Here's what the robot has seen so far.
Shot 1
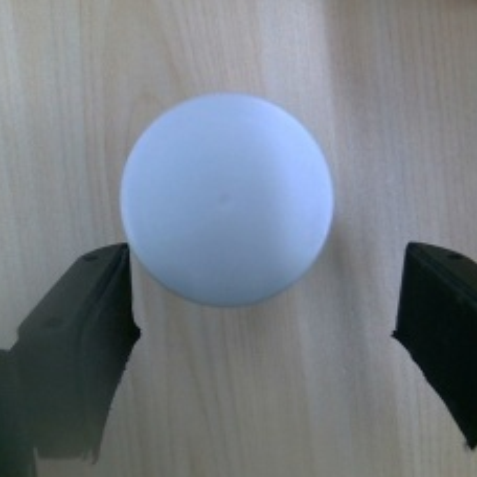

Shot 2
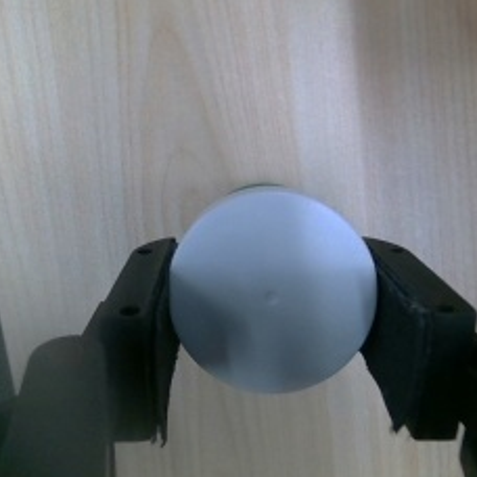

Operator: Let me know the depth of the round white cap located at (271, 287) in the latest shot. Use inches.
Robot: 2.9 in.
